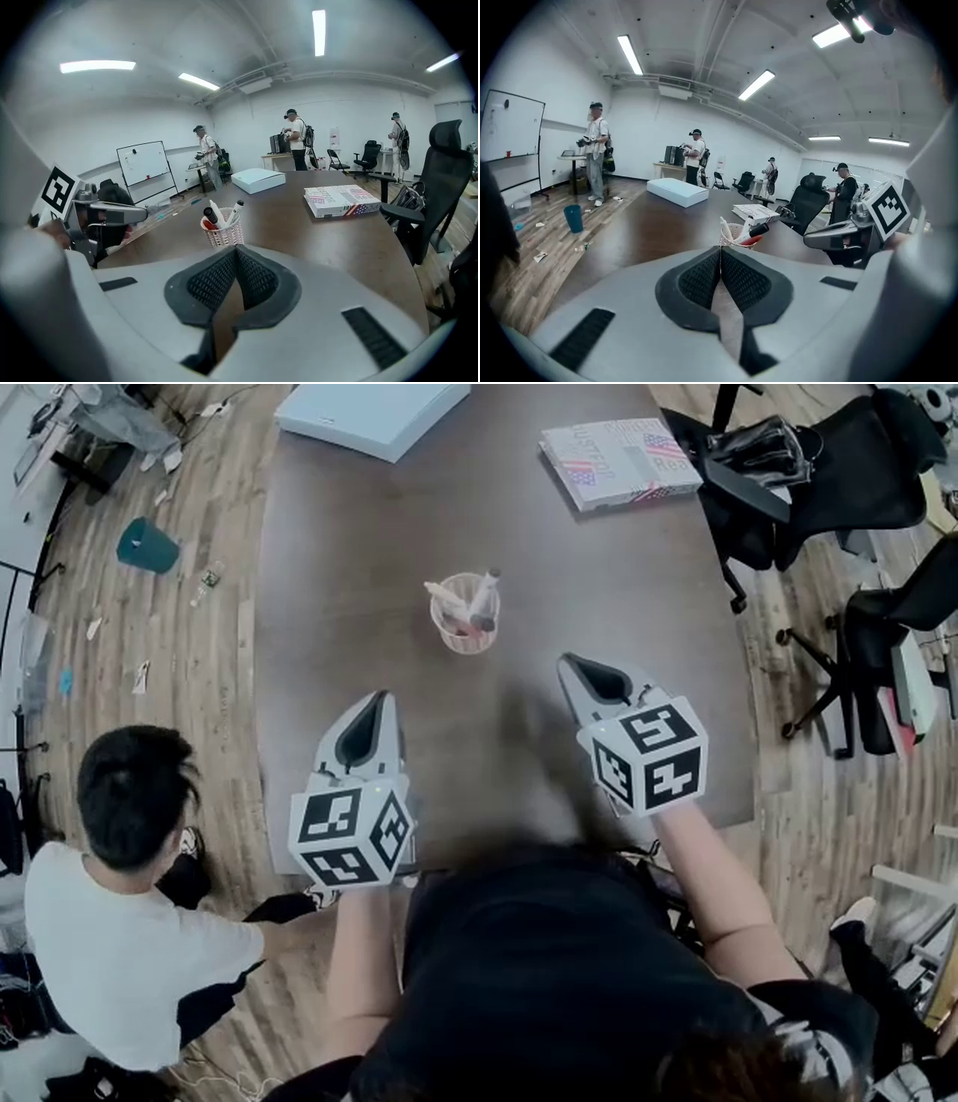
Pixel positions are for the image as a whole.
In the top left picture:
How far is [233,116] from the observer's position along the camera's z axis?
155.79 inches

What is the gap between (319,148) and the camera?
9.350ft

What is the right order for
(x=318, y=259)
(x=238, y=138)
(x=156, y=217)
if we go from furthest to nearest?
(x=238, y=138)
(x=156, y=217)
(x=318, y=259)

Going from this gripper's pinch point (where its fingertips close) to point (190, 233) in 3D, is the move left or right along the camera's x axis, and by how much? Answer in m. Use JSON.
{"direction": "left", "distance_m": 0.155}

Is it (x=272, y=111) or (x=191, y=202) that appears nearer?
(x=191, y=202)

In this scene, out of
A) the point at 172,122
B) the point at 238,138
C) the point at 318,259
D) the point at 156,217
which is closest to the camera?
the point at 318,259

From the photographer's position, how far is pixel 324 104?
2.322 m

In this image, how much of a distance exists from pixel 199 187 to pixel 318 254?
3.966 m

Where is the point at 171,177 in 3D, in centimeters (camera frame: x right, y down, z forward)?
(-200.1, -35.6, 310.1)

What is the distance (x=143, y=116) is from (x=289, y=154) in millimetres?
4120

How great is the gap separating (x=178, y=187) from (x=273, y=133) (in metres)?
3.597

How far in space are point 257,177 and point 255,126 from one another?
12.319 ft

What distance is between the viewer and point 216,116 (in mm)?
4314

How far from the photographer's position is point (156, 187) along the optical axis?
272.1 cm

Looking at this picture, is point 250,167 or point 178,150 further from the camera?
point 250,167

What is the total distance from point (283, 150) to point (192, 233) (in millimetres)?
3139

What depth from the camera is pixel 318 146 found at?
2.848 m

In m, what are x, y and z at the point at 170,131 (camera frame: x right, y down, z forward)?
(-2.111, -1.804, 3.014)

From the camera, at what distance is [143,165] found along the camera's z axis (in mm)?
2348

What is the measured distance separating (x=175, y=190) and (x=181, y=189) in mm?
256

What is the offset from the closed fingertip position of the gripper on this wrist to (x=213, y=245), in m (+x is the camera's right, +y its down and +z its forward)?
(-0.043, 0.066, 0.112)

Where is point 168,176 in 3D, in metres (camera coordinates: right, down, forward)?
(-2.056, -0.372, 3.022)

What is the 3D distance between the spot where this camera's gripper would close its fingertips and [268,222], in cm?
26.7

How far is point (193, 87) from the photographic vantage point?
2.697 metres

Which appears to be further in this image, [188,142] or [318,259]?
[188,142]

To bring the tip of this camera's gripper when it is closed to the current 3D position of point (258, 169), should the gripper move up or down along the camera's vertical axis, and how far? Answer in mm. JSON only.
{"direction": "up", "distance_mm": 200}

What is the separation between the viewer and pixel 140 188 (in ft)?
7.707
